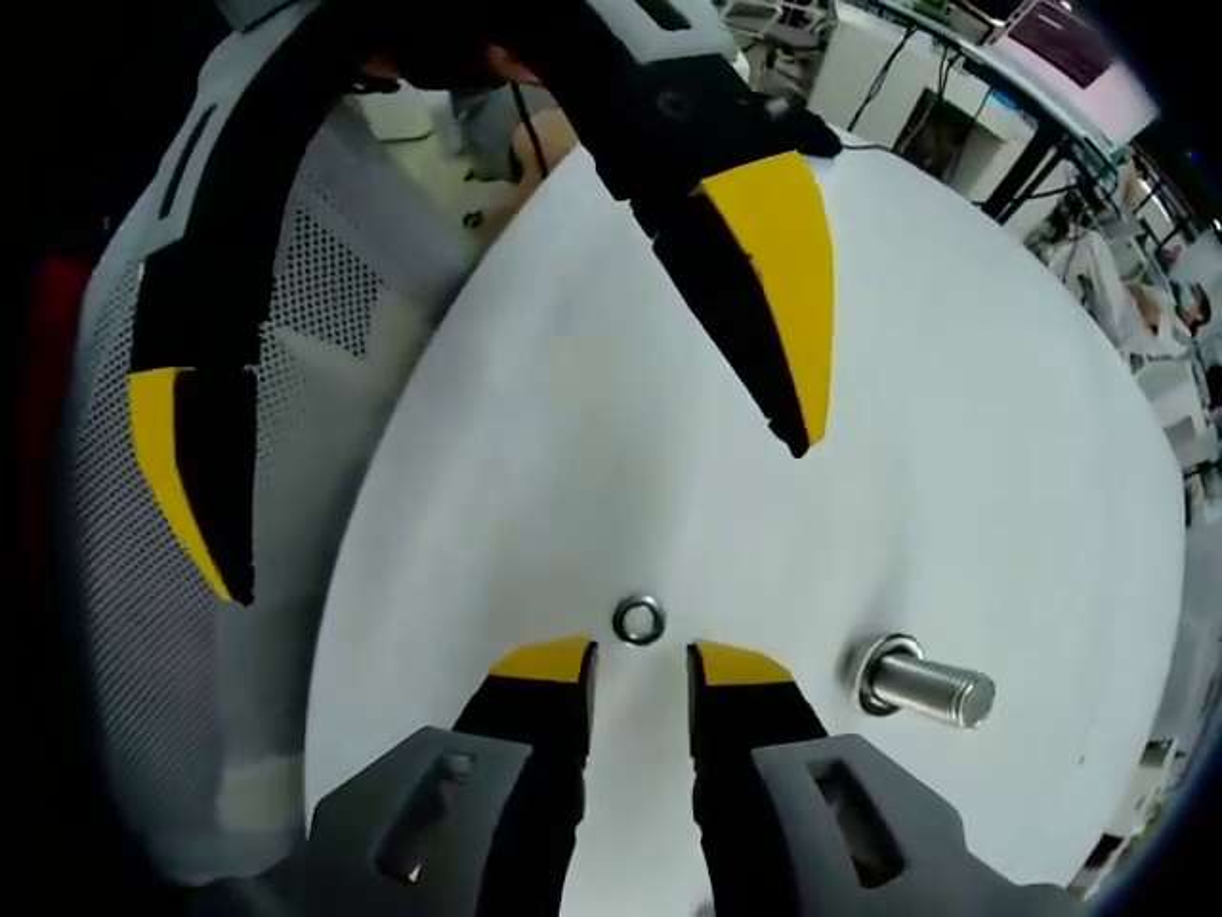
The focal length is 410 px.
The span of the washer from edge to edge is 1.9 cm.
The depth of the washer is 14.2 cm.
